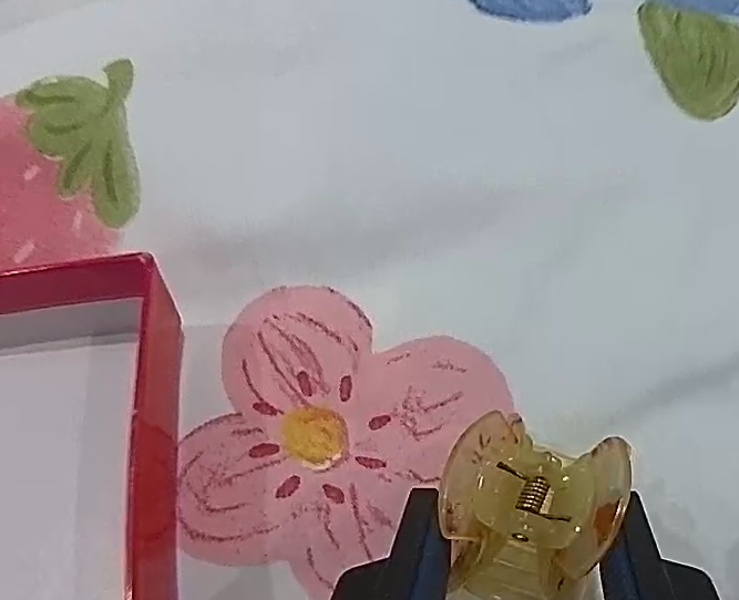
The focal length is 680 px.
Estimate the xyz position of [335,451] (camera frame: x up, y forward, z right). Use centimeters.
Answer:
(-3.5, 15.6, -0.9)

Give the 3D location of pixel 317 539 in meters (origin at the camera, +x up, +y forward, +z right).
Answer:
(-0.052, 0.144, -0.013)

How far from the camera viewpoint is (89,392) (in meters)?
0.165

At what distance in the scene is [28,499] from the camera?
15.1 centimetres

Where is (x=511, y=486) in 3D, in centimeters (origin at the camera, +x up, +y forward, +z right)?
(-3.2, 11.1, 2.3)

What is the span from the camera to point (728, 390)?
6.18 inches

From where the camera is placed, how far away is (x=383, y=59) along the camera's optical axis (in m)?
0.215

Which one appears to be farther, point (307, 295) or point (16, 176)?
point (16, 176)

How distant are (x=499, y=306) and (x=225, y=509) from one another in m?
0.084

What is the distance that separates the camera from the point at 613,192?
0.621ft

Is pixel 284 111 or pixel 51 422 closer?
pixel 51 422

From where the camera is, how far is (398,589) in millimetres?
90

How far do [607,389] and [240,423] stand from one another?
8.9 cm

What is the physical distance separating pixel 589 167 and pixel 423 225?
55 mm

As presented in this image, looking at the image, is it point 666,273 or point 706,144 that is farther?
point 706,144

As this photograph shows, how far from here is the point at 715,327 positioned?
16.6cm

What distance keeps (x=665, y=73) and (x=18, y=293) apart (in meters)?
0.216

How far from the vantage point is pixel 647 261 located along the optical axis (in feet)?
0.582

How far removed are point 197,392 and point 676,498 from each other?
11.8 centimetres

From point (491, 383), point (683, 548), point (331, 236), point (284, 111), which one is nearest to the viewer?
point (683, 548)

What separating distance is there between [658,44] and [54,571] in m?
0.252

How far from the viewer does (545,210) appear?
18.6 cm

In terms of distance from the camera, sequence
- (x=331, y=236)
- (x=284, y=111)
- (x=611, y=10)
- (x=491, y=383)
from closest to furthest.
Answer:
(x=491, y=383), (x=331, y=236), (x=284, y=111), (x=611, y=10)
